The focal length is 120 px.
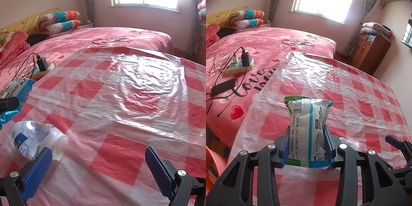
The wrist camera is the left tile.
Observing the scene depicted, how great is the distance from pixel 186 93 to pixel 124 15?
2688mm

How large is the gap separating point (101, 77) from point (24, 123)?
0.188 meters

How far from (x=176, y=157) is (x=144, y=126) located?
0.064m

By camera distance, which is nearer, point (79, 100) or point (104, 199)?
point (104, 199)

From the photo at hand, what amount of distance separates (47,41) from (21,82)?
1.640 m

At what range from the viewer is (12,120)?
8.10 inches

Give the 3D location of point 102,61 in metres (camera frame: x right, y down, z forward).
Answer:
(-0.001, -0.123, 0.341)

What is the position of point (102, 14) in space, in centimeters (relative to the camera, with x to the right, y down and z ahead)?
(0.0, -210.2, 230.6)

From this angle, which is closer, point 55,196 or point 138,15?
point 55,196

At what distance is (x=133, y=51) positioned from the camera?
369 mm

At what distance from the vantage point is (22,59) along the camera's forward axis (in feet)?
3.277

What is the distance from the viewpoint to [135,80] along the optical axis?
250mm

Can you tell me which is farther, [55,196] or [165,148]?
[165,148]

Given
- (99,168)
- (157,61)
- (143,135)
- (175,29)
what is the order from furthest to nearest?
(175,29) → (157,61) → (143,135) → (99,168)

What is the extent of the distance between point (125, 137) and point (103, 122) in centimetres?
3.9

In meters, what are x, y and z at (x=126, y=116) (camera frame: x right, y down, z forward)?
(0.035, 0.021, 0.180)

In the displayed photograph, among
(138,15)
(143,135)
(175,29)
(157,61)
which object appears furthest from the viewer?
(138,15)

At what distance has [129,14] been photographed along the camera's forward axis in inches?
80.09

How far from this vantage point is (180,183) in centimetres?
5.1

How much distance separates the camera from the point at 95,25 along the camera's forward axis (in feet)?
8.447

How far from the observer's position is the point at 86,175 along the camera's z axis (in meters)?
0.120

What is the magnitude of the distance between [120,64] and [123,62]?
0.017 m

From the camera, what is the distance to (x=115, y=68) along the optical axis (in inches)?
11.81
